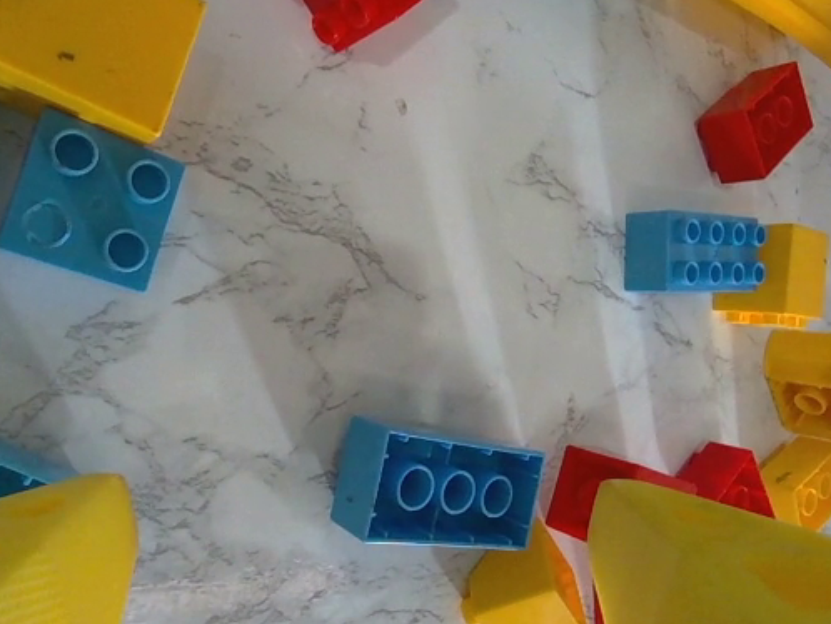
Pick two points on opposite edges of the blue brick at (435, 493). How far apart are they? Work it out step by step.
Actual span ≈ 3.1 cm
Opposite edges: (426, 545), (446, 438)
Span in pixels = √((446 - 426)² + (545 - 438)²) = 109 px
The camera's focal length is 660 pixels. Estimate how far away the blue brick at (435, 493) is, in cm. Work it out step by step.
Depth = focal length × actual span / span in pixels = 660 × 3.1 / 109 = 18.8 cm
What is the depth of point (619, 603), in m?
0.085
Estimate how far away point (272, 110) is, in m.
0.182
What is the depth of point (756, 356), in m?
0.316
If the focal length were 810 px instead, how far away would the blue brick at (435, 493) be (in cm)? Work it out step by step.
Depth = focal length × actual span / span in pixels = 810 × 3.1 / 109 = 23.0 cm
